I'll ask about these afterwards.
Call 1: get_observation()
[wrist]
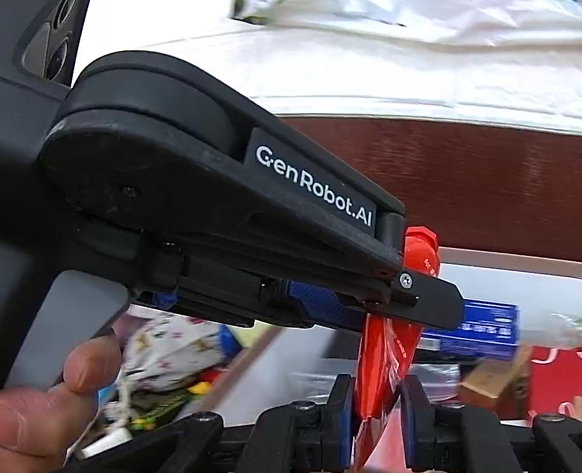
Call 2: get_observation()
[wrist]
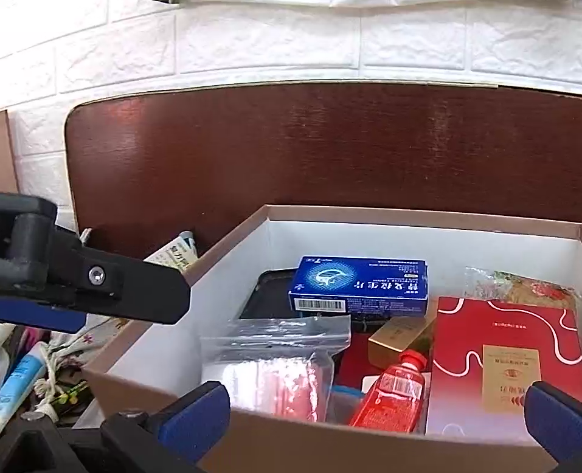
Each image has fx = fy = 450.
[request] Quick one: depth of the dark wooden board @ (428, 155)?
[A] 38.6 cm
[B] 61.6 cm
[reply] A
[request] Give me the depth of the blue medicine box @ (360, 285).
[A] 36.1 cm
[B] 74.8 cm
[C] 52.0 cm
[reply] A
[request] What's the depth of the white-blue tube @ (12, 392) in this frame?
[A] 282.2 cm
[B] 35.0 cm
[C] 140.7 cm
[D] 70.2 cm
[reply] B
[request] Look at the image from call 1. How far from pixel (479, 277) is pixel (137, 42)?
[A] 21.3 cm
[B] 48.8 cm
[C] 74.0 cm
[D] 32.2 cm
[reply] B
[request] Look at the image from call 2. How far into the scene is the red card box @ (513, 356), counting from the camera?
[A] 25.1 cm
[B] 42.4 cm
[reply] A
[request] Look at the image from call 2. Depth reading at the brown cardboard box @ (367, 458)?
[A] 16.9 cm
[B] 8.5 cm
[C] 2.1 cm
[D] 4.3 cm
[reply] A
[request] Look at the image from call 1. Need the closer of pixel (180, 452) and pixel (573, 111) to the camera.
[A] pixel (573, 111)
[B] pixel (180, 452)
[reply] B
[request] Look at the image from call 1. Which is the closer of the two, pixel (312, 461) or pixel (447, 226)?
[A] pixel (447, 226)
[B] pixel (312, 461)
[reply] B
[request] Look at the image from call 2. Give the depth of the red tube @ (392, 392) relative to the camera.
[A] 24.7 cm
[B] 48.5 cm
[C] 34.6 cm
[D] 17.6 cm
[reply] A
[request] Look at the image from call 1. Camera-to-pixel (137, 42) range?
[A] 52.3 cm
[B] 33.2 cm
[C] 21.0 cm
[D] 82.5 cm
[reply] A
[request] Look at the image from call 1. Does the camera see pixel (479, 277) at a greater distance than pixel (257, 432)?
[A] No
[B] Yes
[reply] B
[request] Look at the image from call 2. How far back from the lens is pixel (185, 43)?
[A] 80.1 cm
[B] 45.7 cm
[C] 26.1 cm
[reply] B
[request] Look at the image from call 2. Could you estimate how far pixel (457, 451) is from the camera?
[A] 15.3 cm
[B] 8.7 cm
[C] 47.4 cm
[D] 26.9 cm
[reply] A
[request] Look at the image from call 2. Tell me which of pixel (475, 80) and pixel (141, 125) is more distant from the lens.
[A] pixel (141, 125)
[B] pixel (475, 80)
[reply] A
